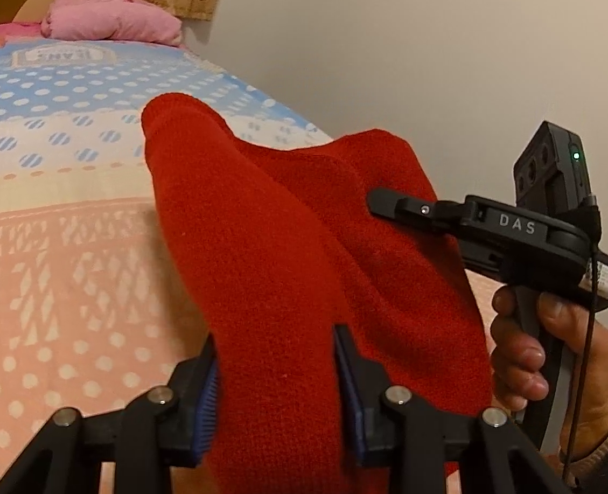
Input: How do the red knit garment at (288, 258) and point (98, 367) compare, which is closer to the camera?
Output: red knit garment at (288, 258)
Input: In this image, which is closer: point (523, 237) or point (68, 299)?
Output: point (523, 237)
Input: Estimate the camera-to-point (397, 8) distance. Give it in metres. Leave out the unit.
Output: 1.215
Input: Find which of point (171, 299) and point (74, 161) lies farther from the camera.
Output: point (74, 161)
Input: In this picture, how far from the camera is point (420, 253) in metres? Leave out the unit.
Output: 0.177
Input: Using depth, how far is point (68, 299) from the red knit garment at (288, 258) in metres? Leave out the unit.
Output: 0.159
